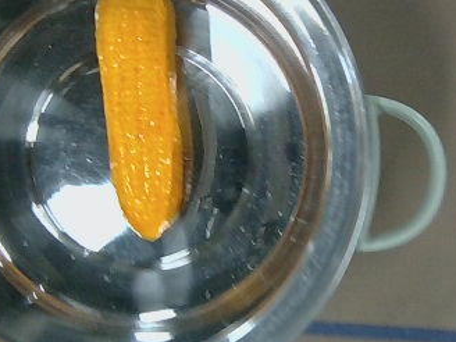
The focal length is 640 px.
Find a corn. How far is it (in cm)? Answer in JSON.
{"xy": [134, 14], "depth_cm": 32.3}
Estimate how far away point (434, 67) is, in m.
0.407
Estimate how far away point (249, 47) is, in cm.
35.3
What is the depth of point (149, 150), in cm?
32.4
